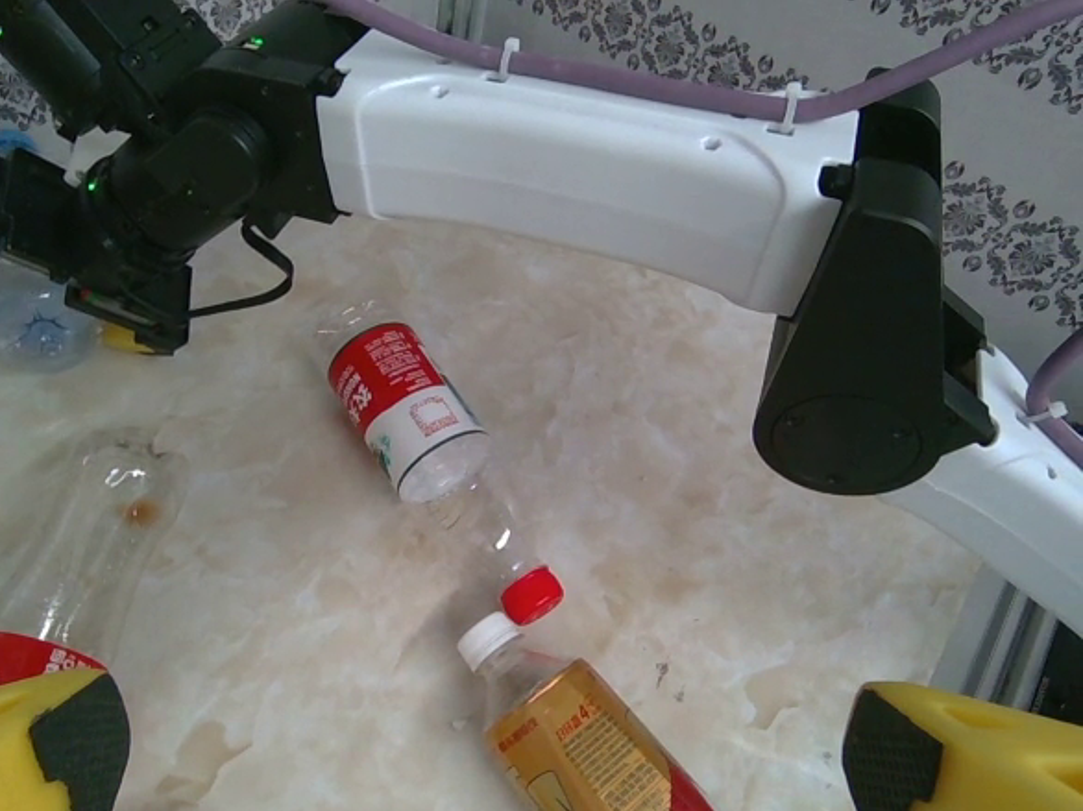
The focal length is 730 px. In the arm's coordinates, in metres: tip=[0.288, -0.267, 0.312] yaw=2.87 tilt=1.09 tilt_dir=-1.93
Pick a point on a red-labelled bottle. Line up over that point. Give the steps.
Red-labelled bottle: at (58, 616)
Spot straight below the gripper: below the image
Gap right in the image ~ -0.163 m
Gap up in the image ~ 0.111 m
Image right, in the arm's axes = (cos(yaw), sin(yaw)) = (cos(2.87), sin(2.87)) = (-0.963, 0.268)
Image up, in the arm's axes = (-sin(yaw), cos(yaw)) = (-0.268, -0.963)
Move = gap right * image right + gap up * image up = -0.163 * (-0.963, 0.268) + 0.111 * (-0.268, -0.963) = (0.127, -0.151) m
Goal = tip + move = (0.288, -0.267) + (0.127, -0.151) = (0.415, -0.418) m
Distance to move = sqrt(0.127**2 + (-0.151)**2) = 0.197 m
Lined up to begin with (within 0.02 m)? 0.197 >= 0.02, so no
